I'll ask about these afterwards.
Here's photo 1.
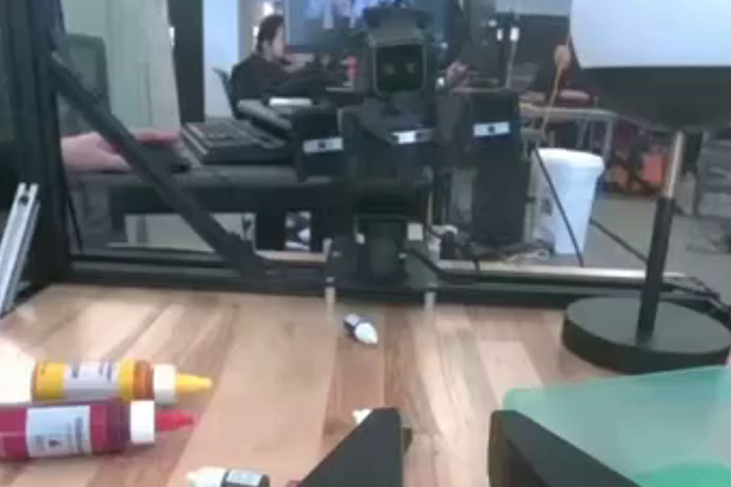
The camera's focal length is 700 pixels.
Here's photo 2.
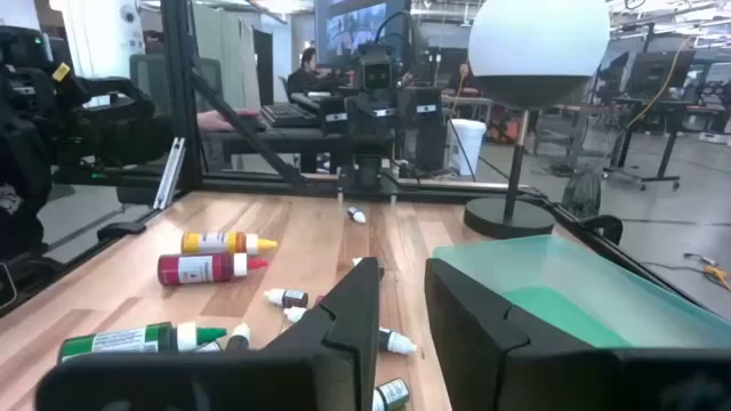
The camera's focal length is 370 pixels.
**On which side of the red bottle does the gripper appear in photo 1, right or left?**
right

